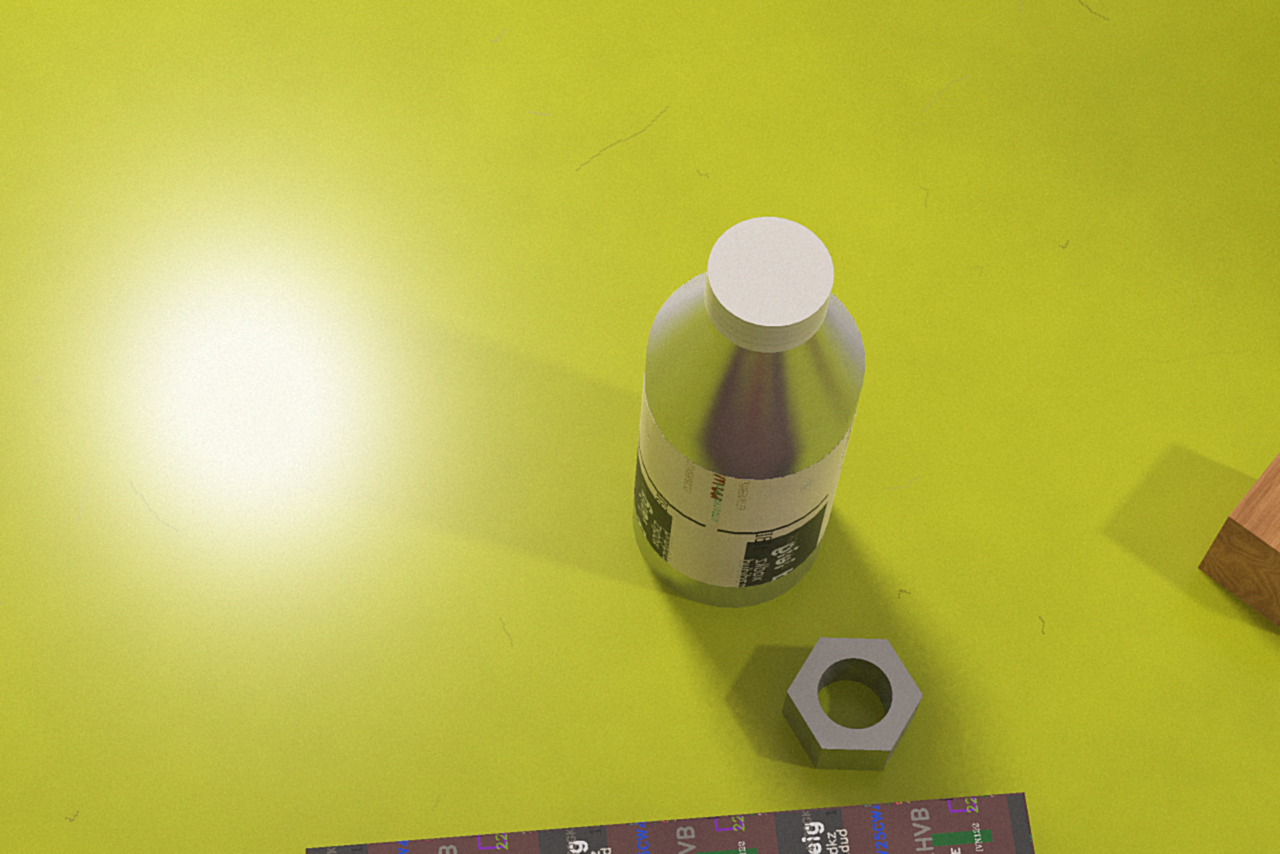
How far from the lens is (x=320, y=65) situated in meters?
0.78

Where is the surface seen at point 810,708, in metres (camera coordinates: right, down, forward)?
(0.046, 0.076, 0.671)

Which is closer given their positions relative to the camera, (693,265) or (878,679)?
(878,679)

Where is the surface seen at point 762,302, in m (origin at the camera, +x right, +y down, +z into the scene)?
(0.029, -0.029, 0.584)

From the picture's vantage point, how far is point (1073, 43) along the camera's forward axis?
0.79 metres

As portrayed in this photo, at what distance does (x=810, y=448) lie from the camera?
618 millimetres

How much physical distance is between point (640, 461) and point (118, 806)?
16.9 centimetres

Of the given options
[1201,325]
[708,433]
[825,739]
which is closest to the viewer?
[708,433]

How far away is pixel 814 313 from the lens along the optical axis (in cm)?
58.4

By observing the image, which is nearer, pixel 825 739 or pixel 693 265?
pixel 825 739

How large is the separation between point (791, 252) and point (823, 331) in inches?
0.95

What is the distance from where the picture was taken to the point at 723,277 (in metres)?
0.59

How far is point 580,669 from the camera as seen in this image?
69.1 cm

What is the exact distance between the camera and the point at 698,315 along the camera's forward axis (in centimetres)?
60.6

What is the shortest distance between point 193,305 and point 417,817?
173 mm

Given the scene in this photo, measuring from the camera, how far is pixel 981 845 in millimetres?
635

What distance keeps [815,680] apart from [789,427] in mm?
95
